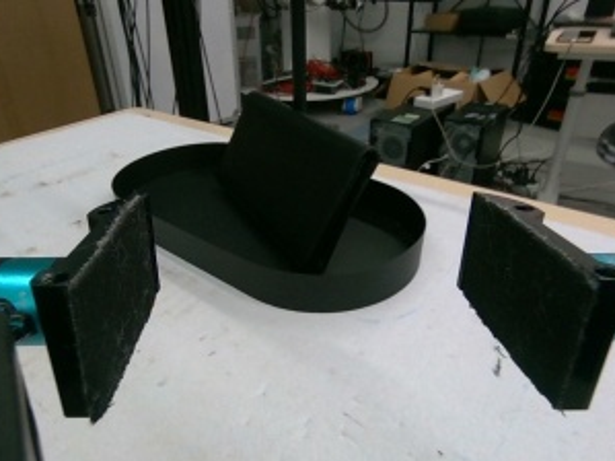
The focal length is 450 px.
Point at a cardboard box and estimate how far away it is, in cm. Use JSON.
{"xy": [498, 89], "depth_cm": 228.6}
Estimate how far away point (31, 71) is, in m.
1.80
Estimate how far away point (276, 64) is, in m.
3.07
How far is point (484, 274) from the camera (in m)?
0.10
